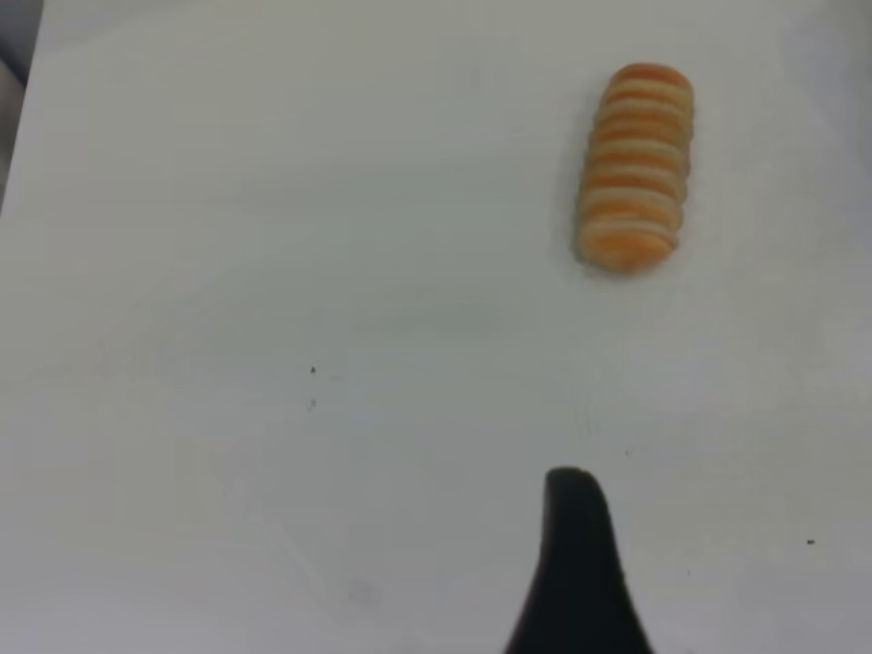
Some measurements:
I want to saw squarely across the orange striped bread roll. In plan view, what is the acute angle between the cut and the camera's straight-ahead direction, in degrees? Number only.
78
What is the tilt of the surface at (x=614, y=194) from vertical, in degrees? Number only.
72
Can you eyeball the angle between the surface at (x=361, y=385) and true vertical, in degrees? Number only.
90
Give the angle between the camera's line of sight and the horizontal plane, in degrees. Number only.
66
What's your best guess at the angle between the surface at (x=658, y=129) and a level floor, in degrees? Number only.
10
